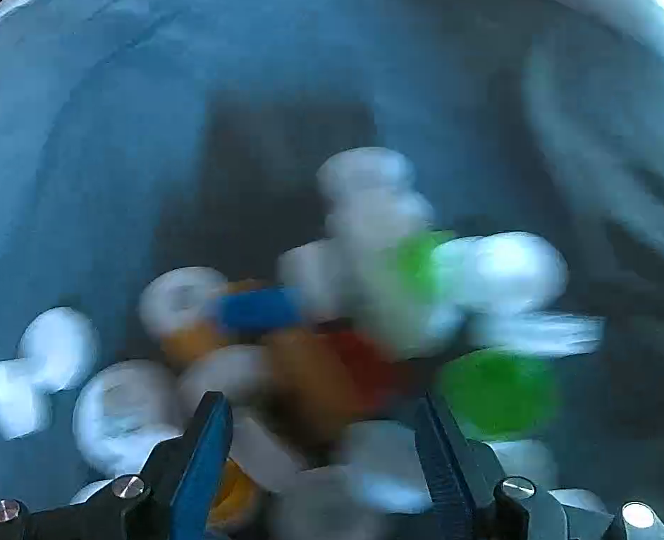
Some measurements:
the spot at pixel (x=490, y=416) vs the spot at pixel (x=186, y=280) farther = spot at pixel (x=186, y=280)
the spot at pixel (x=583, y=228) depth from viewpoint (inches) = 7
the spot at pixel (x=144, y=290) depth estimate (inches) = 7
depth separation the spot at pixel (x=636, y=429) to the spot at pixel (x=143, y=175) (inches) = 3
